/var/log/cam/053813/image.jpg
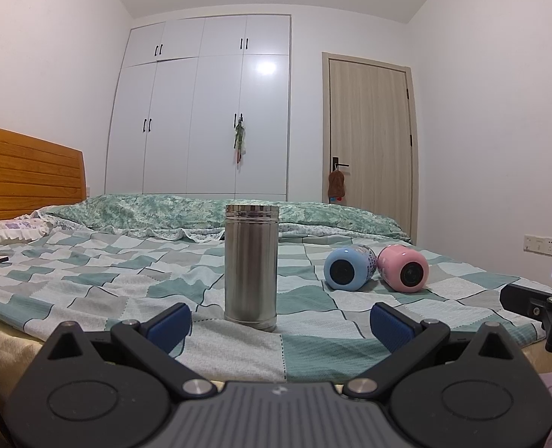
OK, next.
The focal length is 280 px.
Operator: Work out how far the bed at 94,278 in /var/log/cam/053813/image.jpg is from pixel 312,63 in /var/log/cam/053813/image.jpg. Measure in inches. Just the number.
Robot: 101.1
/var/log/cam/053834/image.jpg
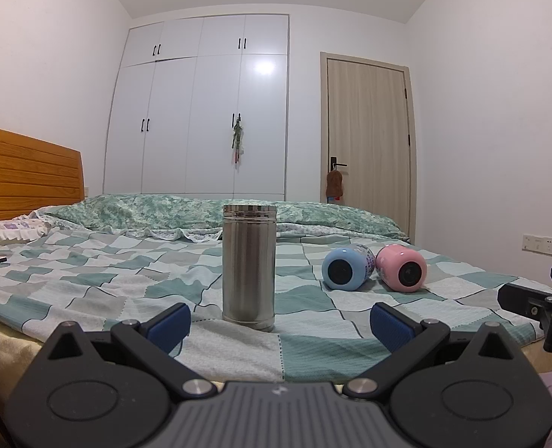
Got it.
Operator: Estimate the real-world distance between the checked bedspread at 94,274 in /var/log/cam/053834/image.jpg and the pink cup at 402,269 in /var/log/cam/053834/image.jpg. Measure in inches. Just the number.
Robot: 22.8
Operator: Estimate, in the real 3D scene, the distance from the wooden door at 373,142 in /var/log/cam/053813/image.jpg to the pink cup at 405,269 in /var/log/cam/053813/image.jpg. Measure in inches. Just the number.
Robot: 86.4
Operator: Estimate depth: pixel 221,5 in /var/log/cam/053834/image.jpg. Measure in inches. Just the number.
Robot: 89.1
